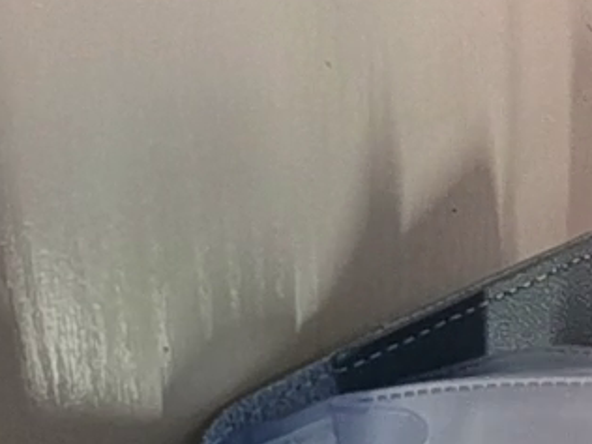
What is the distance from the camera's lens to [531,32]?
13.0cm

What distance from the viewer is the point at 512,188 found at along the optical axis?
0.132 metres

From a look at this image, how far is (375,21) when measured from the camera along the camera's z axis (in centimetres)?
10.2

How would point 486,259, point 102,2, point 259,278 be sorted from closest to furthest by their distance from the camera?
point 102,2, point 259,278, point 486,259

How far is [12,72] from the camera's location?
0.068 m

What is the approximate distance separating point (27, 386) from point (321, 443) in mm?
46

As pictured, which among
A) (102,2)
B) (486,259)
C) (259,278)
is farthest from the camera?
(486,259)

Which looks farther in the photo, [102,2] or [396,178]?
[396,178]

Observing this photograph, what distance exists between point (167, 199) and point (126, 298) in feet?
0.047

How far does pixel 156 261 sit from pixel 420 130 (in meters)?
0.054

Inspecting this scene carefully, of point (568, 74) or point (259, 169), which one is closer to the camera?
point (259, 169)

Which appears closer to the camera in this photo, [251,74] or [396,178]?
[251,74]

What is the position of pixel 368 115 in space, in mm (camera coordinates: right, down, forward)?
(12, -17, 103)

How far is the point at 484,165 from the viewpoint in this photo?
0.410 ft

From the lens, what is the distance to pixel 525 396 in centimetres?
10.6

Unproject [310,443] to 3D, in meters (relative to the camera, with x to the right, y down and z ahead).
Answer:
(0.003, 0.034, 0.096)

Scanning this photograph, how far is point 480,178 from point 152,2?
0.245ft

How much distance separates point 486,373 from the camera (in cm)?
11.4

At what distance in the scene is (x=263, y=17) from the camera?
0.290 feet

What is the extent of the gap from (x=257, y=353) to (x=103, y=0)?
0.056 meters

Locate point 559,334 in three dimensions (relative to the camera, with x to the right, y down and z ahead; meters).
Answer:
(0.064, 0.025, 0.143)

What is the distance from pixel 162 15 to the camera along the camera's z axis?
3.11 inches

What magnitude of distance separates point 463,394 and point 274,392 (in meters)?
0.035
